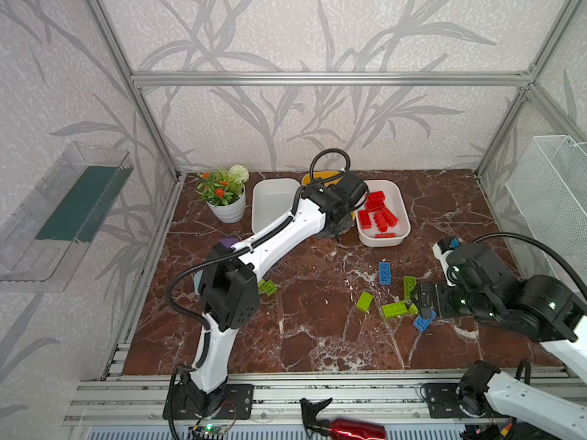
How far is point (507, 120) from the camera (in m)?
1.067
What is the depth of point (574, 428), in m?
0.498
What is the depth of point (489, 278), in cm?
47.9
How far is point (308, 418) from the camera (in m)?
0.716
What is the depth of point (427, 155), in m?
1.227
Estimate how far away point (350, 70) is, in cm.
96.7
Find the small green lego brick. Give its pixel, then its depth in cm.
(364, 303), 89.5 cm
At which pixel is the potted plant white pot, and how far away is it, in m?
(224, 190), 0.976 m
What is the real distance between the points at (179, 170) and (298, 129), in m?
0.510
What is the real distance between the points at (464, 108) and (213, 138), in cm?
86.8
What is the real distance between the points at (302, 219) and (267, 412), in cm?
48.8
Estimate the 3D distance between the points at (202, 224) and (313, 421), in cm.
67.2
